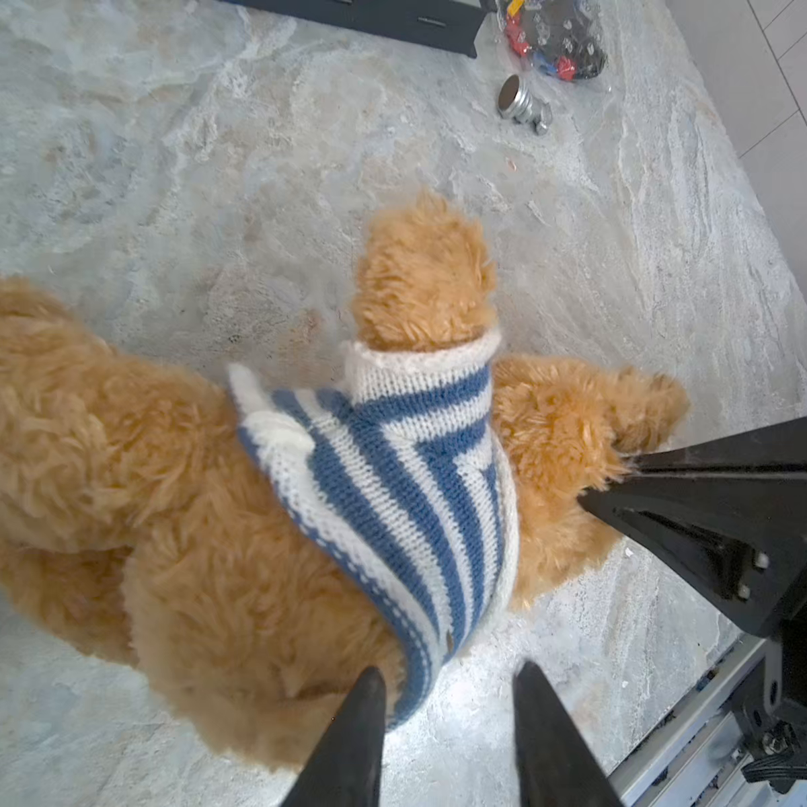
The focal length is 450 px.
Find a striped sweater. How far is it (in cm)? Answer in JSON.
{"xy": [383, 463], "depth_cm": 12.2}
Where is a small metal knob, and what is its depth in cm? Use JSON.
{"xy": [522, 107], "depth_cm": 36.9}
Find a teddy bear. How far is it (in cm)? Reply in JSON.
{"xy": [136, 485], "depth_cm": 11.7}
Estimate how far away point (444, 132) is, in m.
0.35
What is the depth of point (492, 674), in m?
0.27
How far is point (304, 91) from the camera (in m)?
0.31
